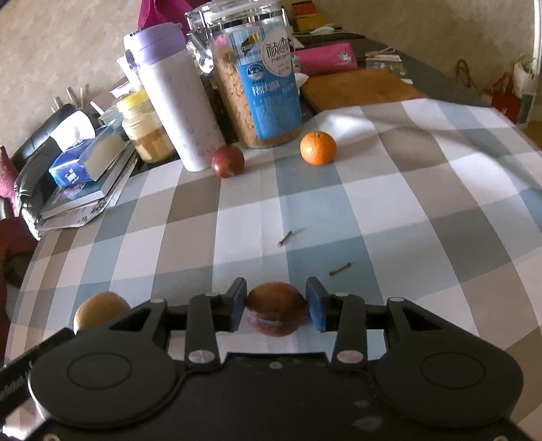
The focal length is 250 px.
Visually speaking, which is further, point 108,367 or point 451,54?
point 451,54

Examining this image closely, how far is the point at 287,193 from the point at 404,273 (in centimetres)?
13.3

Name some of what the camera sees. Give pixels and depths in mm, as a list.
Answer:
- kiwi (100, 310): 154 mm
- blue label (257, 78): 234 mm
- plum (228, 161): 264 mm
- reddish-brown round fruit (277, 312): 121 mm

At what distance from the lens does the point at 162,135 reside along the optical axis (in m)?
0.33

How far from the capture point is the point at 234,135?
0.32m

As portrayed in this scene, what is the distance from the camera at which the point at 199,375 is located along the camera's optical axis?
0.05 metres

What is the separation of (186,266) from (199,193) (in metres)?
0.10

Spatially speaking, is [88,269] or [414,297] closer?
[414,297]

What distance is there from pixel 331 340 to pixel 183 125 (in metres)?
0.26

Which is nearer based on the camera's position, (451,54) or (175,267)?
(175,267)

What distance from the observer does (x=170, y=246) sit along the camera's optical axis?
0.24 meters

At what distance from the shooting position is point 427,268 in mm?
166

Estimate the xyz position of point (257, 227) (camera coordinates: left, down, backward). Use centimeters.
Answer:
(1.8, 0.4, -22.9)

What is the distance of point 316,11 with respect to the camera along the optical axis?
908mm

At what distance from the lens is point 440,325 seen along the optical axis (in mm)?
62

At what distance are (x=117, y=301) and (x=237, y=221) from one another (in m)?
0.13

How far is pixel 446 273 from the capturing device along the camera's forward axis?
159 mm

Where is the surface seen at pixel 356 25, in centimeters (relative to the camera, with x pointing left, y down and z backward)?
(-42.5, -105.8, -100.6)
